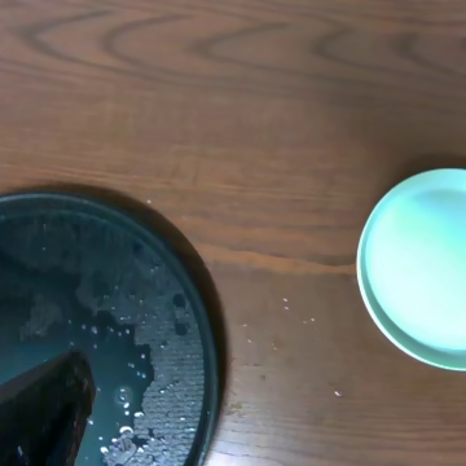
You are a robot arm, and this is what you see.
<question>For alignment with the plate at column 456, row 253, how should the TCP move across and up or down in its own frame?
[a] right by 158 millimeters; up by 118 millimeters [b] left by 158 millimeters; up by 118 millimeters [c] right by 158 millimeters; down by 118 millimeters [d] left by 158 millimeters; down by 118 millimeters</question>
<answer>c</answer>
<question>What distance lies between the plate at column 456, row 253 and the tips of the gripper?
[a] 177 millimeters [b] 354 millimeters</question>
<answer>b</answer>
